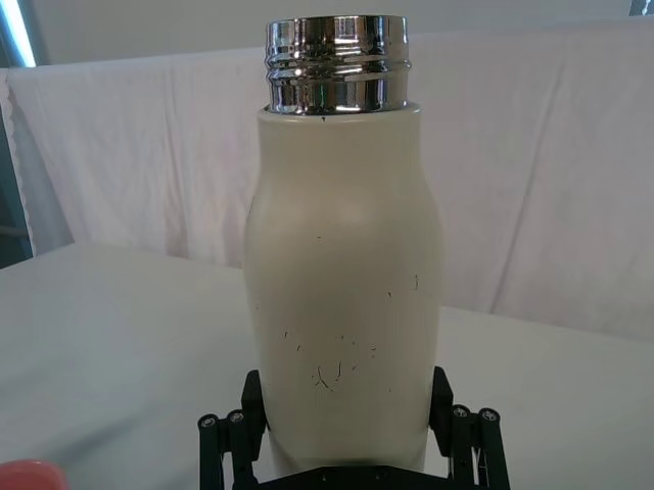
Length of the straight line joining the surface at 64,53 and the surface at 309,183 in inches? No need to be exact.
Around 43 inches.
please estimate depth for the surface at 137,250
(Unit: inches) No need to be exact.
Around 28 inches.
What's the camera's distance to the tape measure in inches? No need to be exact.
Not in view.
Where in the image do you see the thermos, and how far from the camera (in inches)?
343,302, 4 inches
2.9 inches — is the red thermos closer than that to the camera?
Not in the image.
